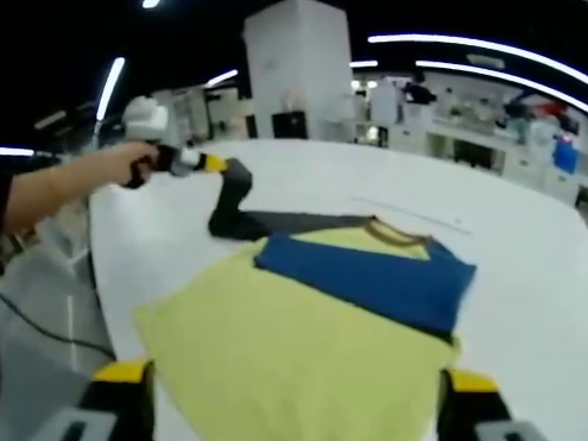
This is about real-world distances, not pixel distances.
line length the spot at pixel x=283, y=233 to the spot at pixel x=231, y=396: 30 centimetres
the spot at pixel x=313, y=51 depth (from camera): 254 centimetres
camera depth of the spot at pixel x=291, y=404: 18 centimetres
